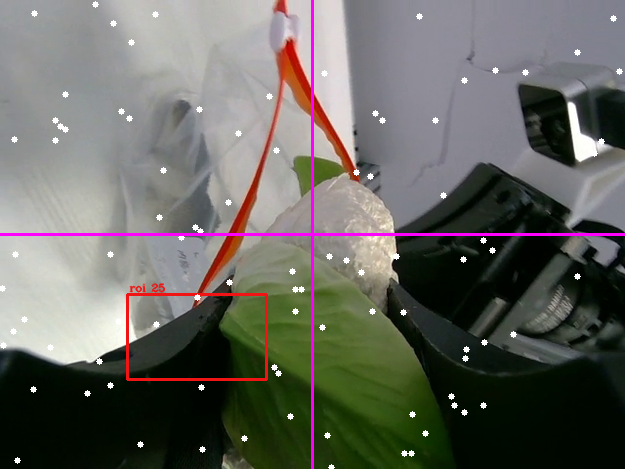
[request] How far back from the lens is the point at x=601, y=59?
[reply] 45.5 cm or so.
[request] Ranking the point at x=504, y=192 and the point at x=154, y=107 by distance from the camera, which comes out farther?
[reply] Probably the point at x=154, y=107.
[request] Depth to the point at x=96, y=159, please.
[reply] 31.4 cm or so.
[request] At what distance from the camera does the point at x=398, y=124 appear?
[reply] Close to 65.5 cm.
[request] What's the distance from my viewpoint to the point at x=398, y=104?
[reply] The camera is 63.5 cm from the point at x=398, y=104.
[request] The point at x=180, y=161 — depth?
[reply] Close to 37.6 cm.
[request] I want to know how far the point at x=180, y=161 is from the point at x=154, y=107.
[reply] Best guess: 5.5 cm.
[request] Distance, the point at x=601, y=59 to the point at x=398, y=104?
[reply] Around 27.3 cm.
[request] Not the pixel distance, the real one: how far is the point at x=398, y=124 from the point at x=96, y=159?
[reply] Estimated: 48.8 cm.
